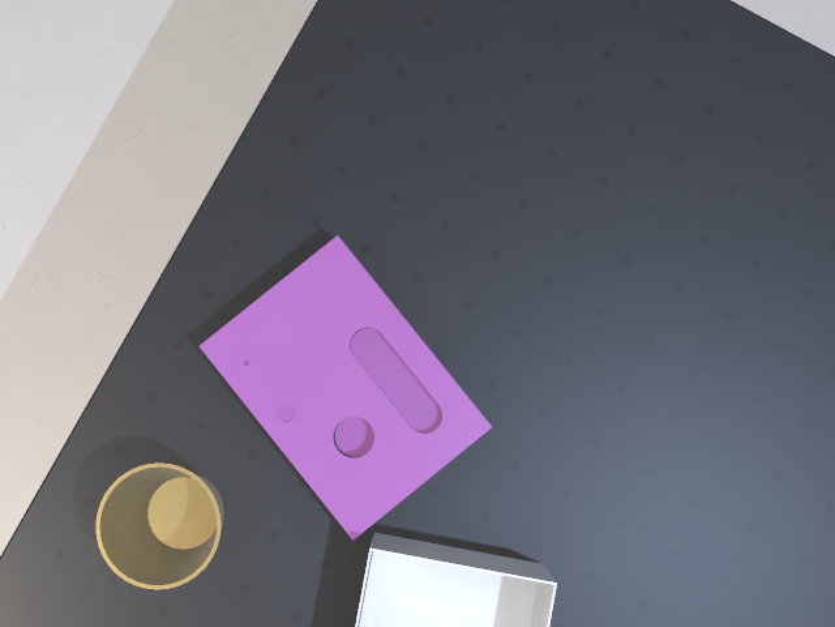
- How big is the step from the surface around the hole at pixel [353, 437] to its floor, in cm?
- 2.2 cm
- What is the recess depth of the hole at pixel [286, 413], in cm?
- 0.3 cm
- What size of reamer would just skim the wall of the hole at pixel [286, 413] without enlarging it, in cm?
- 1.3 cm
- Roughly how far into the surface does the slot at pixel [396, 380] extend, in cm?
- 1.2 cm
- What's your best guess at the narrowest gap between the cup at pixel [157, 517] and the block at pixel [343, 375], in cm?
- 5.8 cm
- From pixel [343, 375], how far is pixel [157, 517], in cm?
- 19.3 cm
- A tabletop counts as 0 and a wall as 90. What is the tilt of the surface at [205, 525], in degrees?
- 1 degree
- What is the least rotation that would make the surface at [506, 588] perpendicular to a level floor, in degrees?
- 90 degrees
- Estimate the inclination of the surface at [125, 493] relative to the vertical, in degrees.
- 8 degrees
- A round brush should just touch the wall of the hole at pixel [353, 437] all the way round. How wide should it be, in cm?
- 3.1 cm
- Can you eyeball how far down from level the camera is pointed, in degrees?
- 86 degrees
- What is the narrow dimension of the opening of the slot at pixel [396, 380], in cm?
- 2.7 cm
